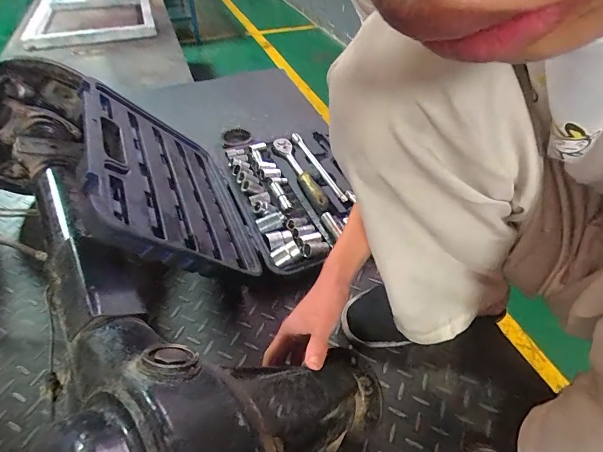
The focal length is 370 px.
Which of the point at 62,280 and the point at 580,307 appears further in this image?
the point at 62,280

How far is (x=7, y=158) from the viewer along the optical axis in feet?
2.381

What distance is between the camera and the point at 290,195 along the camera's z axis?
0.737 meters

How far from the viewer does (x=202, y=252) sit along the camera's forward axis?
0.515 m

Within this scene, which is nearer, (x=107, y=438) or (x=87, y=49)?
(x=107, y=438)

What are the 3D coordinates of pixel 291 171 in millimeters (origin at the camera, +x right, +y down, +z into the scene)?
(-22, -116, 781)

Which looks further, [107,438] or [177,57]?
[177,57]

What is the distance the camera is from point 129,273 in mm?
425

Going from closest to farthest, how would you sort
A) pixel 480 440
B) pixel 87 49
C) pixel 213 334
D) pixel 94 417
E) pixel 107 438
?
pixel 107 438 < pixel 94 417 < pixel 480 440 < pixel 213 334 < pixel 87 49

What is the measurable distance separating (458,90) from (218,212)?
512mm

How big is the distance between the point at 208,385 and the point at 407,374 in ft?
1.094

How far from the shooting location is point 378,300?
1.916 feet

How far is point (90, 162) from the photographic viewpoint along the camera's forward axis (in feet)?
1.458

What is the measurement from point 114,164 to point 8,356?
1.059 ft

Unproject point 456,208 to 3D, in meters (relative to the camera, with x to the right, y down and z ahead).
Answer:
(0.115, -0.013, 0.275)

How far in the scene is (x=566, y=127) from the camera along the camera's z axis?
0.210 metres

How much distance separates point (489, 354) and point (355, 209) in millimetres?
291

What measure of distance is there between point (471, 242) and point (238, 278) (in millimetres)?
404

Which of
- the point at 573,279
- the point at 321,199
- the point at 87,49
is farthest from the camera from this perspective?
the point at 87,49

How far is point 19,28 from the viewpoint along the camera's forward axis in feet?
6.506

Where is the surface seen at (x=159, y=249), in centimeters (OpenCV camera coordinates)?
(-17.5, 2.9, 45.7)

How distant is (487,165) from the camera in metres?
0.252

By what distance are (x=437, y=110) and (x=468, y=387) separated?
0.432m
